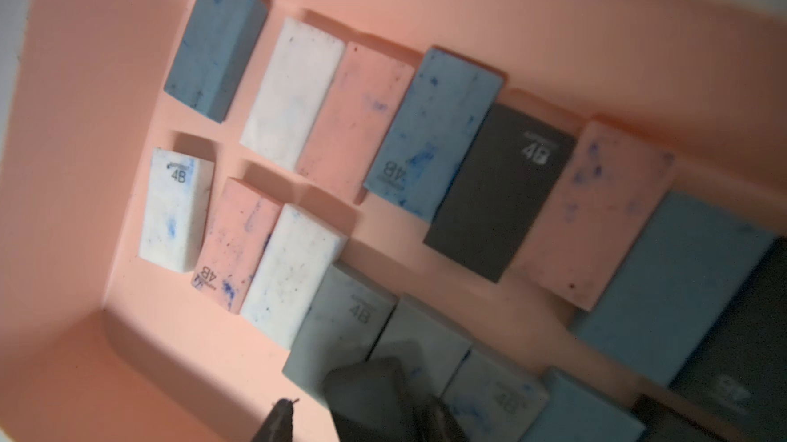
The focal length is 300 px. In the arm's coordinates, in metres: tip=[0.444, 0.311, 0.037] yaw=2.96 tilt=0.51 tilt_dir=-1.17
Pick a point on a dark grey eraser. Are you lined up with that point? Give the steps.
Dark grey eraser: at (372, 415)
Spot straight below the gripper: (359, 415)
Offset right in the picture: about 0.006 m
Offset up in the picture: about 0.003 m
Picture right, in the arm's axes = (cos(yaw), sin(yaw)) = (cos(2.96), sin(2.96)) = (-0.984, 0.181)
Picture up, in the arm's axes = (-sin(yaw), cos(yaw)) = (-0.181, -0.984)
Move = offset right * picture right + offset up * picture up = 0.006 * (-0.984, 0.181) + 0.003 * (-0.181, -0.984) = (-0.006, -0.002) m
Target = tip + move = (0.444, 0.311) + (-0.006, -0.002) = (0.438, 0.309) m
Length of the move = sqrt((-0.006)^2 + (-0.002)^2) = 0.006 m
Lined up (within 0.02 m)? 0.006 < 0.02, so yes
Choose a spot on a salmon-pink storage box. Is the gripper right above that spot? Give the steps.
Salmon-pink storage box: at (50, 350)
Spot straight below the gripper: (359, 415)
Offset right in the picture: about -0.138 m
Offset up in the picture: about 0.005 m
Picture right, in the arm's axes = (cos(yaw), sin(yaw)) = (cos(2.96), sin(2.96)) = (-0.984, 0.181)
Picture up, in the arm's axes = (-sin(yaw), cos(yaw)) = (-0.181, -0.984)
Move = offset right * picture right + offset up * picture up = -0.138 * (-0.984, 0.181) + 0.005 * (-0.181, -0.984) = (0.135, -0.030) m
Target = tip + move = (0.444, 0.311) + (0.135, -0.030) = (0.579, 0.281) m
Length of the move = sqrt(0.135^2 + (-0.030)^2) = 0.138 m
Lined up (within 0.02 m)? 0.138 >= 0.02, so no
